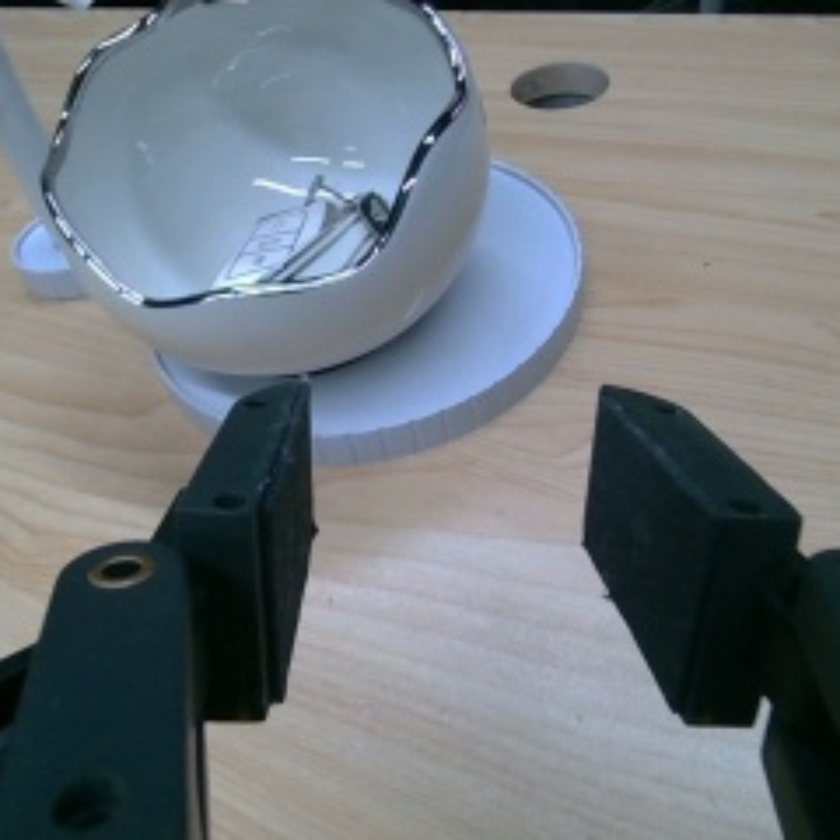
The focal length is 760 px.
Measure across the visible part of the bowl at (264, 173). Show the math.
Real size ≈ 13.0 cm
Opposite edges: (43, 187), (484, 187)
Size in pixels = 484 − 43 = 441 px
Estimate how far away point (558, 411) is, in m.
0.25
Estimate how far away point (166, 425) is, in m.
0.28
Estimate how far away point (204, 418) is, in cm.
25.8
